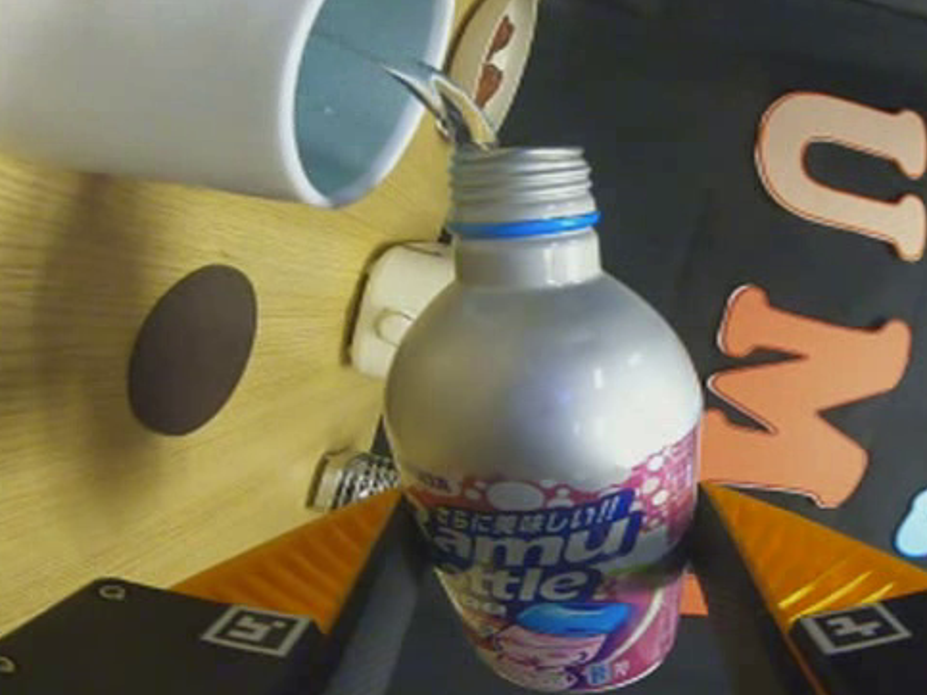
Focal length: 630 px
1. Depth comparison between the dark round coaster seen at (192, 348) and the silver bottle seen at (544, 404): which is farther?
dark round coaster
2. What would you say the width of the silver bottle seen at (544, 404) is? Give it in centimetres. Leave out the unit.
6.0
